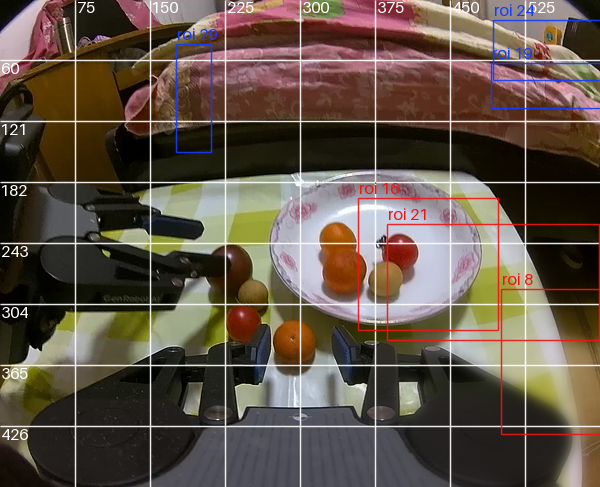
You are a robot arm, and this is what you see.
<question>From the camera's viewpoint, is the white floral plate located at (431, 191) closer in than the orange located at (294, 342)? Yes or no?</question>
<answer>no</answer>
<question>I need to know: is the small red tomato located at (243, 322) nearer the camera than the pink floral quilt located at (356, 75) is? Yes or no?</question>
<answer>yes</answer>
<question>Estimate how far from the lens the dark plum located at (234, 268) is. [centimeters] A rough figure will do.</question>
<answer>22 cm</answer>
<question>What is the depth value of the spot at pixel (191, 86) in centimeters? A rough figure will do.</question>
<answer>30 cm</answer>
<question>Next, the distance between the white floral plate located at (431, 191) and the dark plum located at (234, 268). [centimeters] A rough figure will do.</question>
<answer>20 cm</answer>
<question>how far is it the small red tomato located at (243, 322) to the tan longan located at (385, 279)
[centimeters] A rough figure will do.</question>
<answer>11 cm</answer>
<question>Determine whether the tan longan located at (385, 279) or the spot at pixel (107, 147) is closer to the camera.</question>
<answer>the tan longan located at (385, 279)</answer>
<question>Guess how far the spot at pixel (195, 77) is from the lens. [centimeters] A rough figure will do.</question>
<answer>30 cm</answer>
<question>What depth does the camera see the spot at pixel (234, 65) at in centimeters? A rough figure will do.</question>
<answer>29 cm</answer>
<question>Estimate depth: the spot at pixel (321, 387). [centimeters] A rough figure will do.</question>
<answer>18 cm</answer>
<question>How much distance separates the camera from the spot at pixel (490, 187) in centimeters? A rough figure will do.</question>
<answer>32 cm</answer>
